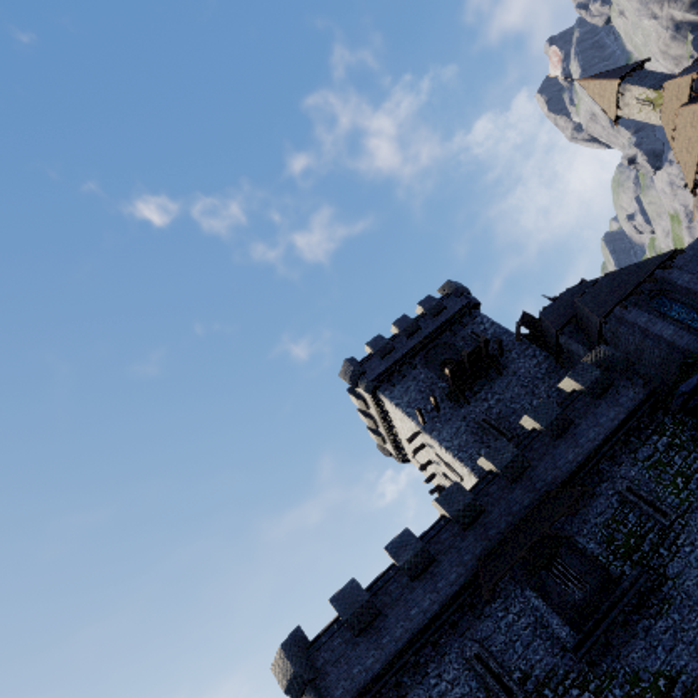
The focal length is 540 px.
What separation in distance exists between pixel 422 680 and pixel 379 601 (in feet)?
10.9

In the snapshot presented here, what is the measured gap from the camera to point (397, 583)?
22200 mm

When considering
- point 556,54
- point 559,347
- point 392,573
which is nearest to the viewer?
point 392,573

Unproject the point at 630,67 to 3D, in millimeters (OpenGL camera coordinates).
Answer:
(25183, 25022, -44997)

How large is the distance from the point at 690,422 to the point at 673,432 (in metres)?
0.96

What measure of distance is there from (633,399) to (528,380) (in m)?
9.82

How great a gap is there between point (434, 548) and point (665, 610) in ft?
30.0

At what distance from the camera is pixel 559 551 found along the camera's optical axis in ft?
70.6

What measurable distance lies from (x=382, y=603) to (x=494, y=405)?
15412 mm

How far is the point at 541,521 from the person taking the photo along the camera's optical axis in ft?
69.8

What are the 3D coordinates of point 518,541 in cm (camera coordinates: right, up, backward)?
(702, -791, -2116)

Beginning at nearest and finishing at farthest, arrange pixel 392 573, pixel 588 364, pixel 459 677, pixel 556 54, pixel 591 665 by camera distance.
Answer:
pixel 591 665, pixel 459 677, pixel 392 573, pixel 588 364, pixel 556 54

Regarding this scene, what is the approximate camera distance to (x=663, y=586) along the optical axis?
750 inches

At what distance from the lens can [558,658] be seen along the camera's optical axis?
1880cm

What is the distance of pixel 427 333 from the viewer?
126 feet

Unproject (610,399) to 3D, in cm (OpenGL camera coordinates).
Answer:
(1268, -244, -2439)

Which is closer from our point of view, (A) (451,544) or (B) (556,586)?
(B) (556,586)

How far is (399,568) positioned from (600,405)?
12.0m

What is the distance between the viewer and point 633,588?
62.3 ft

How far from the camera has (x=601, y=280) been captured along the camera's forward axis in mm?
31592

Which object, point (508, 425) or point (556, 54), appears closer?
point (508, 425)

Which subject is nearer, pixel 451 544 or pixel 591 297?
pixel 451 544

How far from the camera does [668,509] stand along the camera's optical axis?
2058 centimetres
